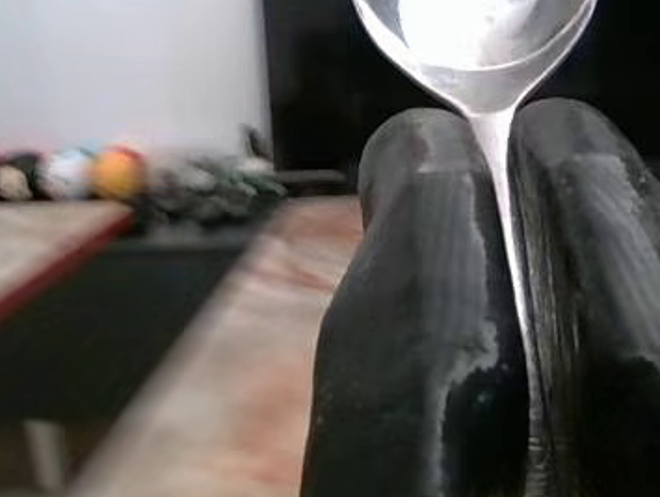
Which of point (229, 389) or point (499, 147) is the shorter distance from the camera? Tell me briefly. -> In the depth comparison of point (229, 389) and point (499, 147), the closer one is point (499, 147).
Point (151, 464) is how far from point (499, 147) in cm? Tell me briefly. -> Point (499, 147) and point (151, 464) are 37.7 centimeters apart.
Straight-line distance, point (402, 12) to point (13, 229) in cm? Tell me briefly. -> The distance from point (402, 12) to point (13, 229) is 90.7 centimeters.
